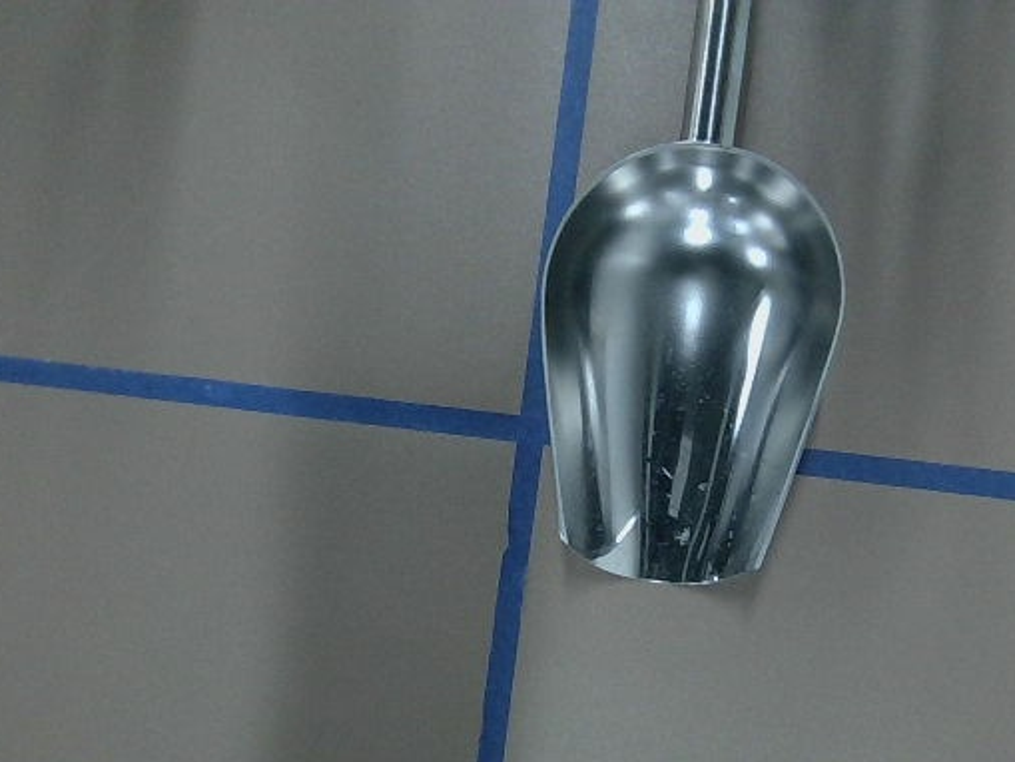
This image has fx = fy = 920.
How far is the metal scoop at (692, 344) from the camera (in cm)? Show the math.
True size ≈ 18.0 cm
Endpoints: (692, 44), (692, 583)
Size in the image = 583 - 44 = 539 px
Distance from the camera = focal length · true size / size in the image = 920 · 18.0 / 539 = 30.7 cm
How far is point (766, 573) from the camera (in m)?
0.34
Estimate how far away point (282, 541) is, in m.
0.35
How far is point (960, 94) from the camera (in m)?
0.33
